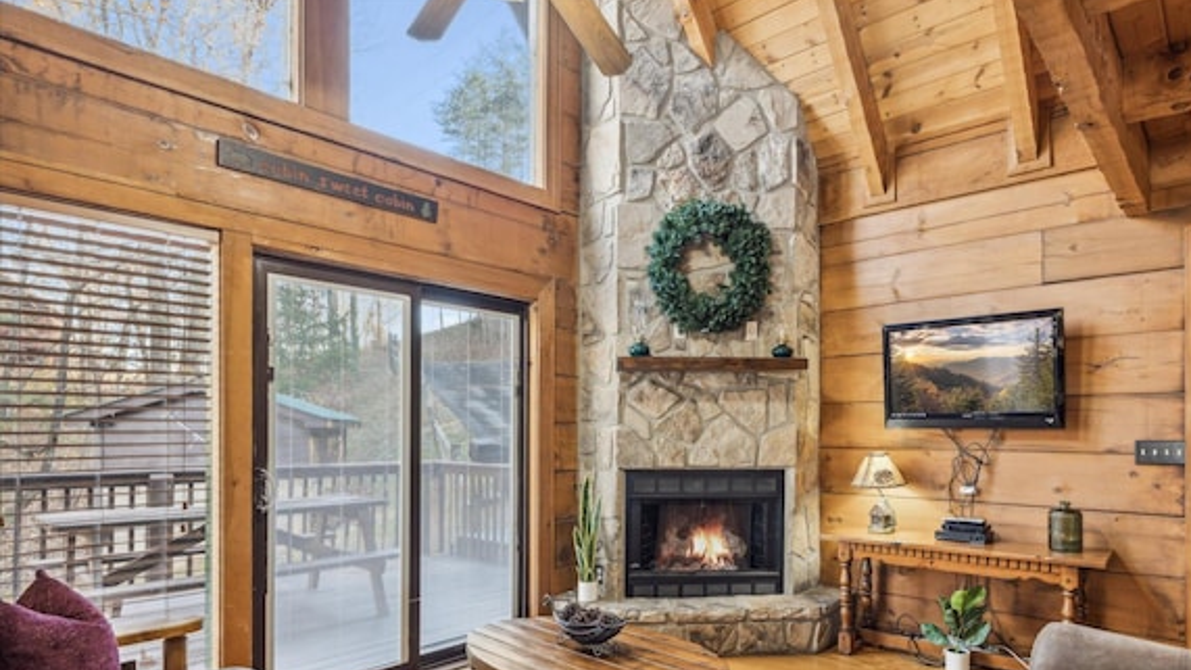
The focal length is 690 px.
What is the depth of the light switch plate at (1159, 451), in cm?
334.6
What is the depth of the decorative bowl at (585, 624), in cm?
255.3
